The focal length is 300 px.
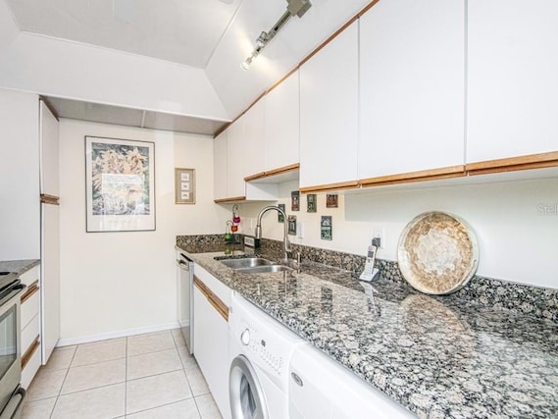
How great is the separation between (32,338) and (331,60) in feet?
8.53

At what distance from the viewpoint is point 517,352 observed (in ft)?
2.41

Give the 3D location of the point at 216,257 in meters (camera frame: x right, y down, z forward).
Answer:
(-0.48, 0.37, 2.31)

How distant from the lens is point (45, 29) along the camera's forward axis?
205 cm

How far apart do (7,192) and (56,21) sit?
122 centimetres

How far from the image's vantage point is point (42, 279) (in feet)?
7.42

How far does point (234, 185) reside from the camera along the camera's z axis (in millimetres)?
2697

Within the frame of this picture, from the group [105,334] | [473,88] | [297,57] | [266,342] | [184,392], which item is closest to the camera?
[473,88]

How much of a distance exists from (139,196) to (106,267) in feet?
2.45

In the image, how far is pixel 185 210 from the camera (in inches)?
129

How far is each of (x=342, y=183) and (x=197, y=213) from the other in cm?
229

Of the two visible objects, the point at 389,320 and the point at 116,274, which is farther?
the point at 116,274

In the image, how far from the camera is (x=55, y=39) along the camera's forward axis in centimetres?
216

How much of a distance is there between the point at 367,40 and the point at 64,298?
10.4 ft

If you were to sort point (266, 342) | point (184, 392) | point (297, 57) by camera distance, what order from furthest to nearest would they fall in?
point (184, 392) > point (297, 57) > point (266, 342)

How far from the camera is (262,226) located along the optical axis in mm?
2886

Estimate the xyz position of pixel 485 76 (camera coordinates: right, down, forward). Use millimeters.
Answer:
(576, -371, 832)

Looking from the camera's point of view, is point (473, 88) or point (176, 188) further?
point (176, 188)

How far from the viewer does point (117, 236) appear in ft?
9.73

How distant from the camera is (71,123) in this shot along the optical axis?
9.14ft

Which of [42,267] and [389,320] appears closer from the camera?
[389,320]

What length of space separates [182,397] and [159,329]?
1.26 metres

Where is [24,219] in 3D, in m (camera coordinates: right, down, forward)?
(-1.83, 0.07, 2.18)
